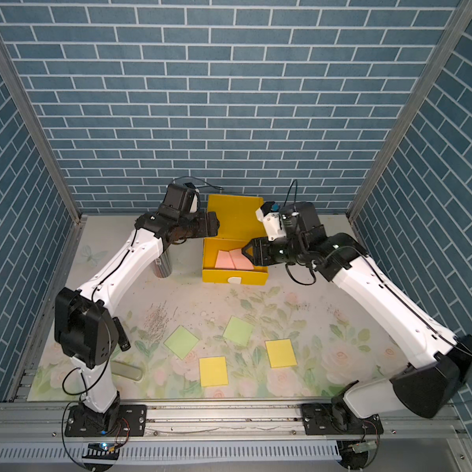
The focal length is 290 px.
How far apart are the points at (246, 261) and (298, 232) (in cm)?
32.7
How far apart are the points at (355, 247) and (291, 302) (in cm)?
50.0
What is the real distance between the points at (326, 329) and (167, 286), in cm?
53.9
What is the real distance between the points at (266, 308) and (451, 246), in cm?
53.8
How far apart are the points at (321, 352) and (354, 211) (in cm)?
65.5
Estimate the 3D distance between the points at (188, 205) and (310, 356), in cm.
59.1
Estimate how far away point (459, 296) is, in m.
0.76
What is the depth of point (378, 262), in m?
1.11
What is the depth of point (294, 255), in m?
0.60
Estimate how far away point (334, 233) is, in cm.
118.7
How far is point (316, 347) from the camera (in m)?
0.89
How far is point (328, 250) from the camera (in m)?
0.51
